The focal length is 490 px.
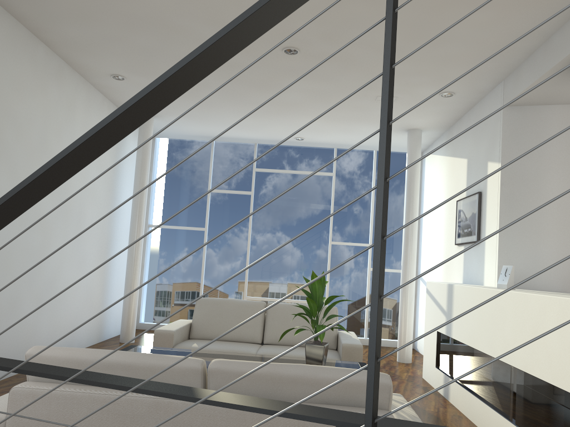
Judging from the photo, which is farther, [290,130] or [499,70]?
[290,130]

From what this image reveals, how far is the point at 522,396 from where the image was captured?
96.9 inches

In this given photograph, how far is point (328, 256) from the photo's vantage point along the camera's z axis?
612cm

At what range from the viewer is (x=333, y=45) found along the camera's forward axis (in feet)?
11.0

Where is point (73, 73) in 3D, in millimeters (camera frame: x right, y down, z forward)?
(-1753, -1266, 4084)

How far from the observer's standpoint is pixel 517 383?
2.53m

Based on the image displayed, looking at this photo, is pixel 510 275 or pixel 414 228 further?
pixel 414 228

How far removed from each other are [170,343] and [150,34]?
88.1 inches

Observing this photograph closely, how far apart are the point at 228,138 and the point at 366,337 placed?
9.70ft

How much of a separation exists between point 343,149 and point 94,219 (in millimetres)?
3113

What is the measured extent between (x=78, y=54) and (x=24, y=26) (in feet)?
1.50

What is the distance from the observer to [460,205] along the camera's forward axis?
14.7 ft

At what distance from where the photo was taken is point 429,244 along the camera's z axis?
553 centimetres

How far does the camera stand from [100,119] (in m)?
4.68

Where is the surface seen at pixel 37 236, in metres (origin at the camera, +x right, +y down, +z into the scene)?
(-1.85, 0.08, 3.69)

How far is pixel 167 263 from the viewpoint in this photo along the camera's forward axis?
20.2 ft

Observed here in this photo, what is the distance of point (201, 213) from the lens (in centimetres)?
620

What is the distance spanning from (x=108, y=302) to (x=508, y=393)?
3952 mm

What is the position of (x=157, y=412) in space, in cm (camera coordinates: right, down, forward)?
(-42, 61, 160)

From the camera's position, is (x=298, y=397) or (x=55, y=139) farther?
(x=55, y=139)

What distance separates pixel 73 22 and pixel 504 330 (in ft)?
10.7

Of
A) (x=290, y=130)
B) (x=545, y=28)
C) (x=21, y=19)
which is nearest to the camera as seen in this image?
(x=545, y=28)

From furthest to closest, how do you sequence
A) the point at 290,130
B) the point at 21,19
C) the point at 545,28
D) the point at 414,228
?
the point at 290,130, the point at 414,228, the point at 21,19, the point at 545,28
